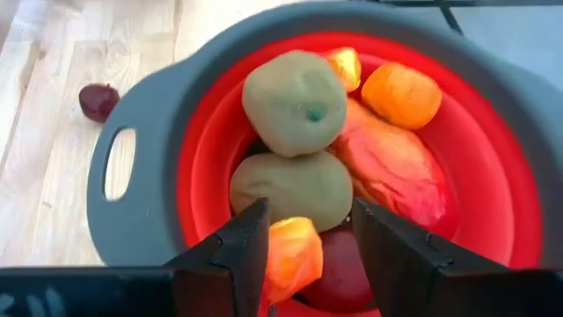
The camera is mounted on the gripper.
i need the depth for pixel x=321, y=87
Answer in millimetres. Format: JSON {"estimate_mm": 121}
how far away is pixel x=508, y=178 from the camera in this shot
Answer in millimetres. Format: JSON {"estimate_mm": 158}
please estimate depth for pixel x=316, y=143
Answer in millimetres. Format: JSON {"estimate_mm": 130}
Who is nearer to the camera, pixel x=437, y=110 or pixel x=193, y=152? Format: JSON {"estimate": "pixel x=193, y=152"}
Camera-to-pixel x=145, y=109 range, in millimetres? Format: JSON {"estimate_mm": 128}
